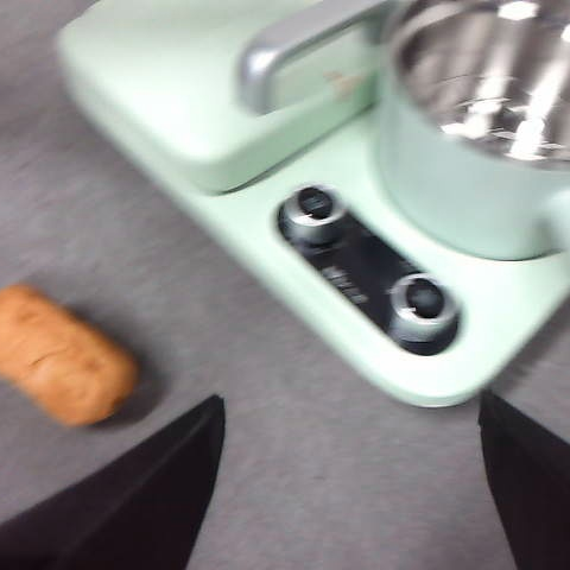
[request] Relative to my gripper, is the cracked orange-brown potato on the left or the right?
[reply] Left.
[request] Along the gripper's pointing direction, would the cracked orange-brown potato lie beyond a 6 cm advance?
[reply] Yes.
